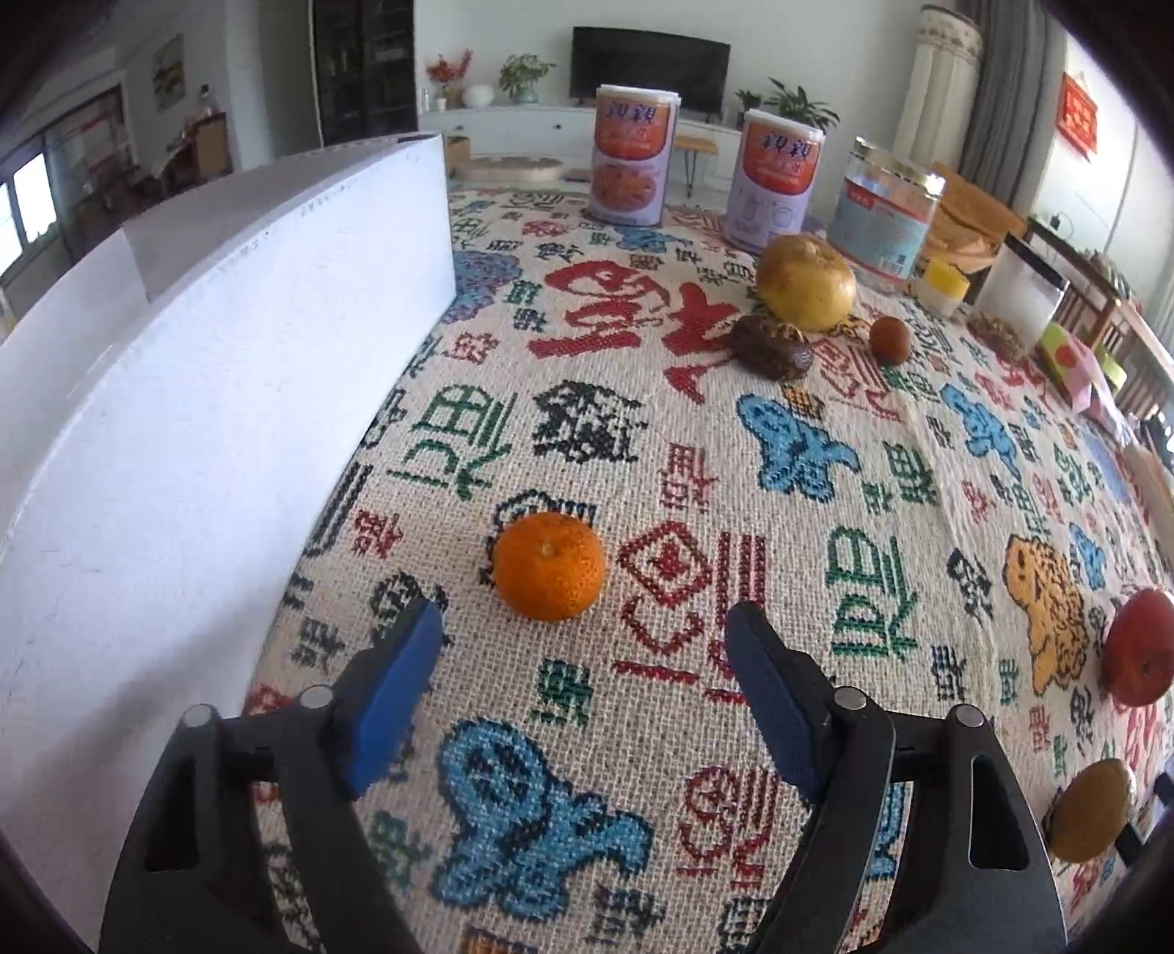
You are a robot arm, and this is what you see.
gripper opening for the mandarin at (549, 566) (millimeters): 33
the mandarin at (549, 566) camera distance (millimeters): 120
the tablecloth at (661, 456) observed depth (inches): 6.9
